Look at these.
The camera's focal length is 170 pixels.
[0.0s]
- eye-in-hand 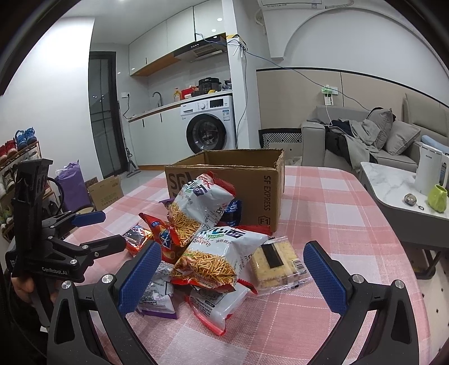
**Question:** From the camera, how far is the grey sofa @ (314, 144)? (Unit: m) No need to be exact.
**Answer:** 1.3 meters, roughly.

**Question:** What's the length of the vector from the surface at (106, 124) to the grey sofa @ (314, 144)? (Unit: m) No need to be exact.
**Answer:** It's about 3.0 meters.

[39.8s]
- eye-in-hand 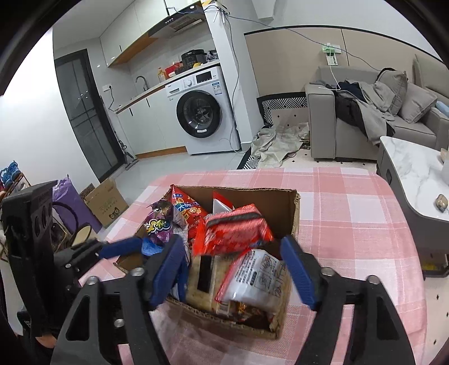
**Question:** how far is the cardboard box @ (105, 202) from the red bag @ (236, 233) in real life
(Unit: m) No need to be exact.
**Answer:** About 1.6 meters, straight-line.

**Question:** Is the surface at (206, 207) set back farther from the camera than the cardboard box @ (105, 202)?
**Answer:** No.

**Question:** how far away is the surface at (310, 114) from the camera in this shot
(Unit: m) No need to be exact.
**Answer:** It's 1.1 meters away.

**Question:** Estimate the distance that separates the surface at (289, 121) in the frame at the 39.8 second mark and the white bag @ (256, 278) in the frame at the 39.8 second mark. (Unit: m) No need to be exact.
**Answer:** 2.0 meters

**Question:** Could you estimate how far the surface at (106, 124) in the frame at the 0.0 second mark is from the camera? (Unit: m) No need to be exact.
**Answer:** It's about 2.1 meters away.

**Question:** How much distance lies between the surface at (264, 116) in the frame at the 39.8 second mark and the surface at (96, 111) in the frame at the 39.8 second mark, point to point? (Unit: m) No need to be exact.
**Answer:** Around 2.6 meters, point to point.

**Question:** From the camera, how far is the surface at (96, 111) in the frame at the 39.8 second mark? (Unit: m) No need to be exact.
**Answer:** 1.9 meters.

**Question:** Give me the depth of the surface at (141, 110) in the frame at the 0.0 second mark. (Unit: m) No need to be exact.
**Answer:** It's roughly 2.6 meters from the lens.

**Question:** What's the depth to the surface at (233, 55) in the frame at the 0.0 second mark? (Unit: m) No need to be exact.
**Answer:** Around 1.6 meters.

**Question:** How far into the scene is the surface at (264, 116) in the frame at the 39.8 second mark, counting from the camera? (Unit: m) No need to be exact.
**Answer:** Estimated at 1.9 meters.

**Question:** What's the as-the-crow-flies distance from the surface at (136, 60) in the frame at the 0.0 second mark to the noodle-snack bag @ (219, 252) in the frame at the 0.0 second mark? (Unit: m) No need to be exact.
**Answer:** 3.6 meters or so.

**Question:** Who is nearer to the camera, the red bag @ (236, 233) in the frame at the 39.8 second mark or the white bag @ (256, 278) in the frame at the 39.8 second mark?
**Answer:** I'd say the white bag.

